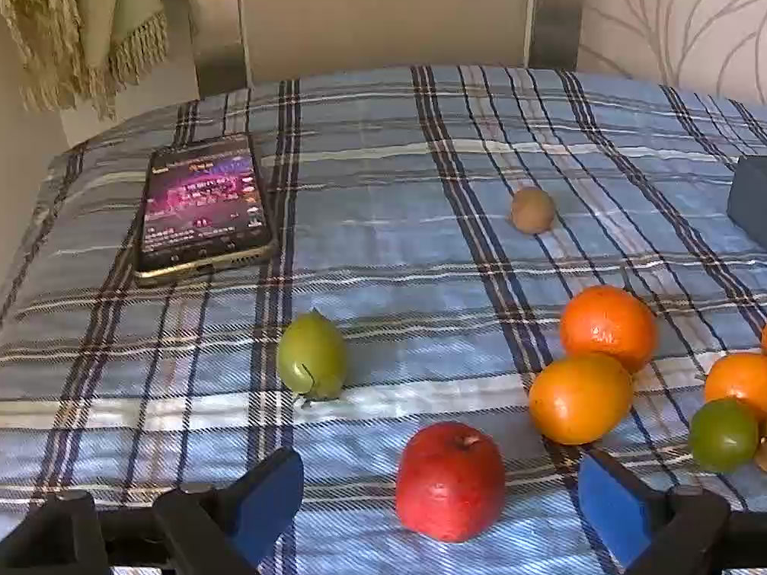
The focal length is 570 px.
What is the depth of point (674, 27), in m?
0.57
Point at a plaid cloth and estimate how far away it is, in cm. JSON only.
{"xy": [99, 383], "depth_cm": 20.7}
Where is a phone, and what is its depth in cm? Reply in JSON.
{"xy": [205, 208], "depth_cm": 29.9}
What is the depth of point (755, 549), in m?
0.08
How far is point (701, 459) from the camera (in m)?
0.18
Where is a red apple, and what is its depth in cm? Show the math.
Pixel: (450, 469)
Edges: (447, 540), (455, 422)
Apparent span = √((455 - 447)² + (540 - 422)²) = 118 px
True span ≈ 3.5 cm
Depth = focal length × true span / apparent span = 570 × 3.5 / 118 = 16.9 cm
